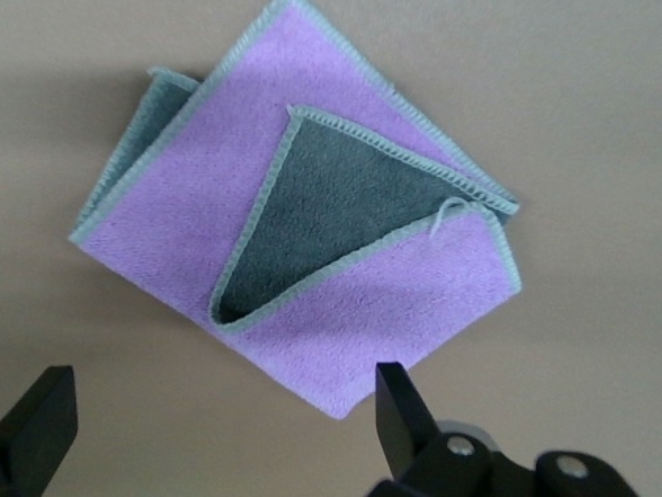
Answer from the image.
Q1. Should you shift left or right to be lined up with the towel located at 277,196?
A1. Pretty sure it's right.

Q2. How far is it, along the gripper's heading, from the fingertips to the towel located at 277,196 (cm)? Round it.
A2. It's 6 centimetres.

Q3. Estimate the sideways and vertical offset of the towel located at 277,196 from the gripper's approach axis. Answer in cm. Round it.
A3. You'd move 2 centimetres to the right and 5 centimetres up.

